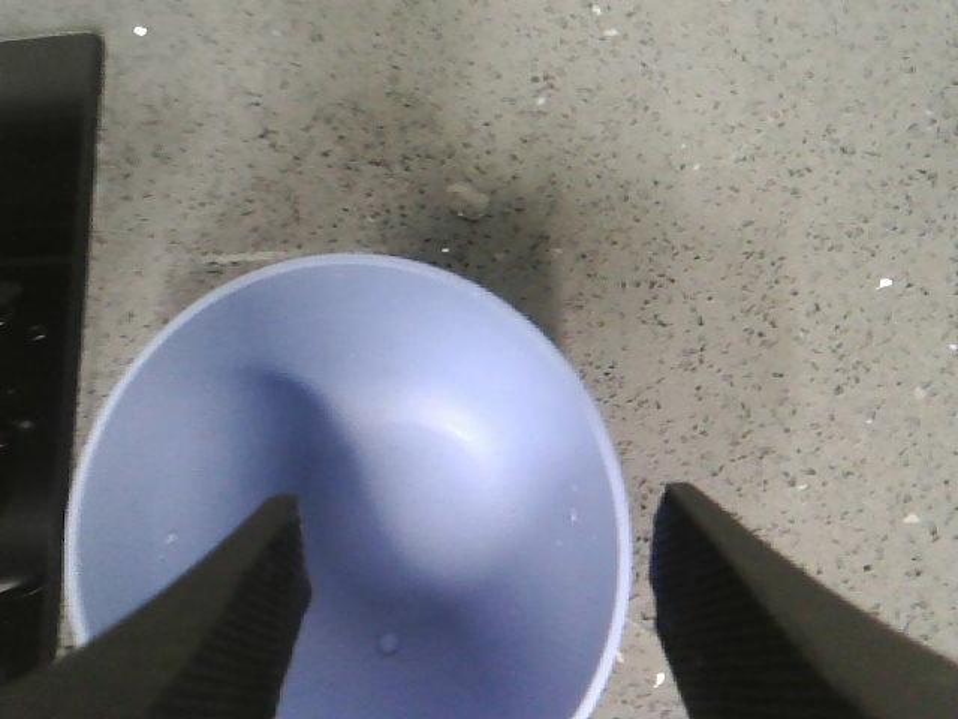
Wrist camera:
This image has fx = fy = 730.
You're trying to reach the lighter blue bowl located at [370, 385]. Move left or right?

left

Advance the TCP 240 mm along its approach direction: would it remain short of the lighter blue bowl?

nope

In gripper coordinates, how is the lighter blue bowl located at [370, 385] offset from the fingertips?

left: 38 mm / down: 31 mm / forward: 134 mm

